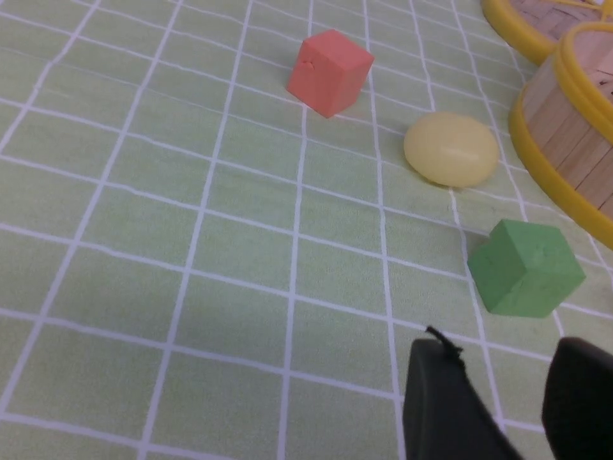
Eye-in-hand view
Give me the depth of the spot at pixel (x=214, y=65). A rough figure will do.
35 cm
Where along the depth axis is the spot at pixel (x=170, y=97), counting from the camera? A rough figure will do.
32 cm
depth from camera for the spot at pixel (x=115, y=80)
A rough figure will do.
31 cm
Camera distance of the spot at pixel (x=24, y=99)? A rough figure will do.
28 cm
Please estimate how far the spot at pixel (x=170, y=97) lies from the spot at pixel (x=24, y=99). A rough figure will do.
7 cm
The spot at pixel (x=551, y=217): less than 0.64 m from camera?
yep
